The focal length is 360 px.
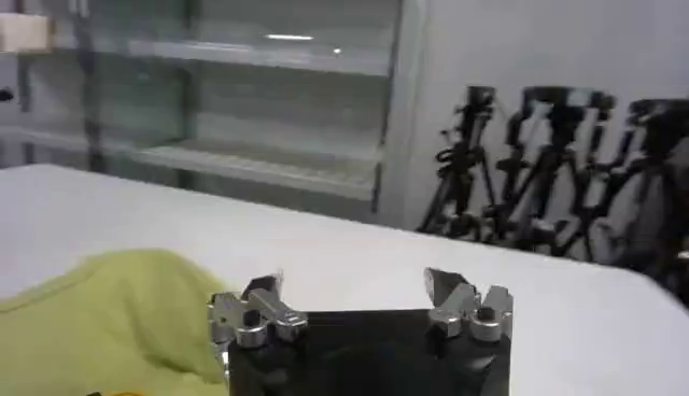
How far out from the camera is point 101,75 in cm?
116.8

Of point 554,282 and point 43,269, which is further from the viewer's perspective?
point 554,282

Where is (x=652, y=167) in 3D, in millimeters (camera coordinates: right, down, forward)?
(891, -110, 1033)

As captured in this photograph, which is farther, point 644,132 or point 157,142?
point 157,142

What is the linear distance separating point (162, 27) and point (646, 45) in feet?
6.04

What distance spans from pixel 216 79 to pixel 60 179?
2.977ft

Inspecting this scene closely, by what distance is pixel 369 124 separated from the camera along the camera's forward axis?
4.556ft

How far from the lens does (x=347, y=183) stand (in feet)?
3.62

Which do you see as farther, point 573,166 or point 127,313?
point 573,166

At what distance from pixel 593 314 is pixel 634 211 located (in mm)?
871

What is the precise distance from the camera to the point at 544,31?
1.35 metres

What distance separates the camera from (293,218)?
2.047 feet

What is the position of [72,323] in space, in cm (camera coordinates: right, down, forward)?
(-25.4, 10.9, 32.4)

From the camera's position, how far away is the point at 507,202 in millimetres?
1146

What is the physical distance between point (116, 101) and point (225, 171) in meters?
0.49

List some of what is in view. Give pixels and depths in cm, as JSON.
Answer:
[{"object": "shirt", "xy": [103, 311], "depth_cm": 34.3}]

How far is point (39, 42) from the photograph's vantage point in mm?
1291

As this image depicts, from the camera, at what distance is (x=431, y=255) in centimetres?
53.9
